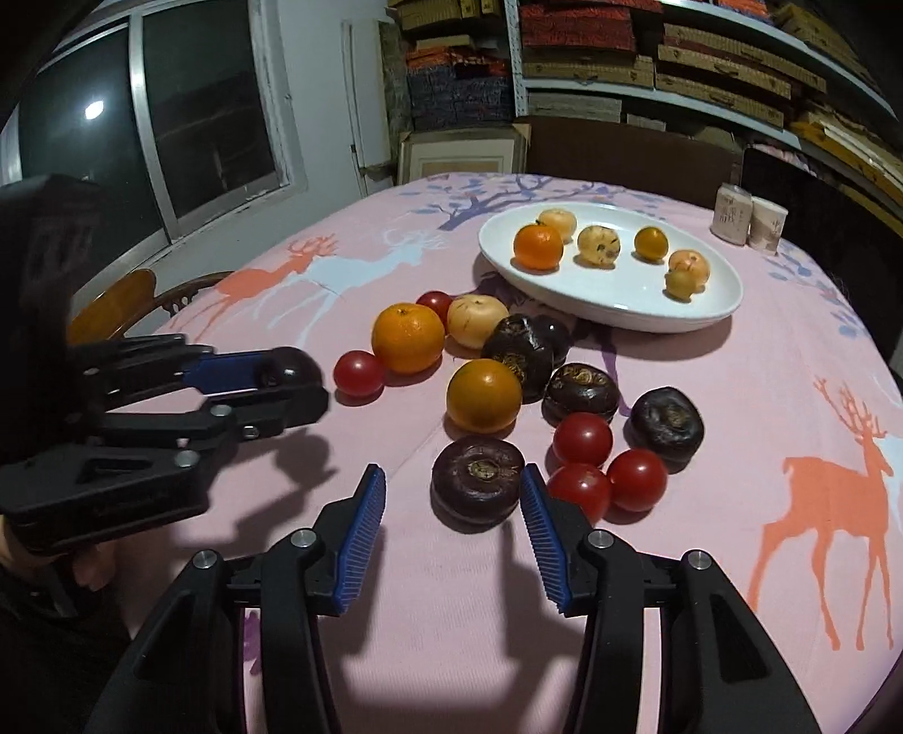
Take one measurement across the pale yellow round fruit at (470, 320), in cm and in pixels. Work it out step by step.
Actual size ~ 3.8 cm
Edge pixels: (454, 340), (490, 296)
Size in the image = sqrt((490 - 454)**2 + (340 - 296)**2) = 57 px
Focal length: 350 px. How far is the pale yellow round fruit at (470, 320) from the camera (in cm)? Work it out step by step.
Depth = focal length * actual size / size in the image = 350 * 3.8 / 57 = 23.3 cm
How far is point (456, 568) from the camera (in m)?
0.133
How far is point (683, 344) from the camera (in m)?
0.222
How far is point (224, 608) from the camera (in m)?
0.054
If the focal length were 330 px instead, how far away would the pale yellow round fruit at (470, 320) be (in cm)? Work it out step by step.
Depth = focal length * actual size / size in the image = 330 * 3.8 / 57 = 22.0 cm
